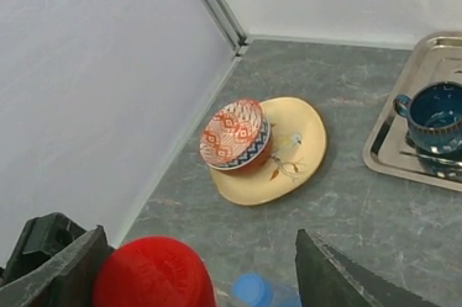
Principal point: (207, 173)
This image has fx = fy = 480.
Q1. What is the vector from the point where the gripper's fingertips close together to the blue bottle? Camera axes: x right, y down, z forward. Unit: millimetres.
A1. 64, 92, 284

